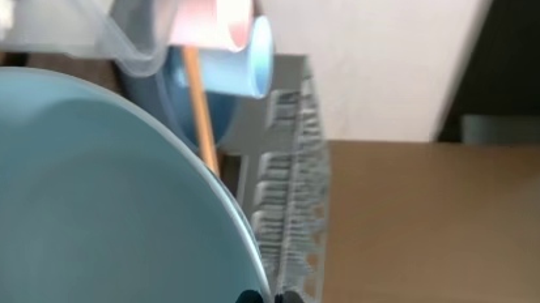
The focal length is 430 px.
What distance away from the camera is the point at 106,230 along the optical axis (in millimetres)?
131

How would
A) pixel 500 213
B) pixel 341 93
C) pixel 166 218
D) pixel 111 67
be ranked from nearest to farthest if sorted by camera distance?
pixel 166 218
pixel 111 67
pixel 341 93
pixel 500 213

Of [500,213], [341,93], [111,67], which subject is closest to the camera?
[111,67]

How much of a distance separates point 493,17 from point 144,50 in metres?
0.688

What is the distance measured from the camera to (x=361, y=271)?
1087mm

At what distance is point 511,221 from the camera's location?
3.424ft

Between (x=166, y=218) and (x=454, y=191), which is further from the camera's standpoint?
(x=454, y=191)

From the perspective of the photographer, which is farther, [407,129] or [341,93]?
[407,129]

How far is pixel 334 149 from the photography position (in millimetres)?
1216

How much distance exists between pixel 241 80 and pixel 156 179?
10.71 inches

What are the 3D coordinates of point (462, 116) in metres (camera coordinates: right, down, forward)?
(0.463, -0.083, 1.028)

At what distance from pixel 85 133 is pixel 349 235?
106.1cm

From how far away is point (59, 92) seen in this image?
0.106 meters

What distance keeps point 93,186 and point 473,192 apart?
44.15 inches

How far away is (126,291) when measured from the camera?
0.132 meters

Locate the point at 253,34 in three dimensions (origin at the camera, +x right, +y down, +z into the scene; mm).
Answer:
(-16, -107, 392)

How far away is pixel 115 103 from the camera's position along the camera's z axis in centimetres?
10.0

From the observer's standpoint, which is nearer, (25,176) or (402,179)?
(25,176)

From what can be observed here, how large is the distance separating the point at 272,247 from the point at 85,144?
419mm

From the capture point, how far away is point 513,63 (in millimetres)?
823

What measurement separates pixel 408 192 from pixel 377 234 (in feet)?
0.457

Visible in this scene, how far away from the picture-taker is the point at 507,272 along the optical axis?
101.0cm

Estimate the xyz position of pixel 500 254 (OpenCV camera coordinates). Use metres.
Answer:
(0.559, 0.250, 1.027)
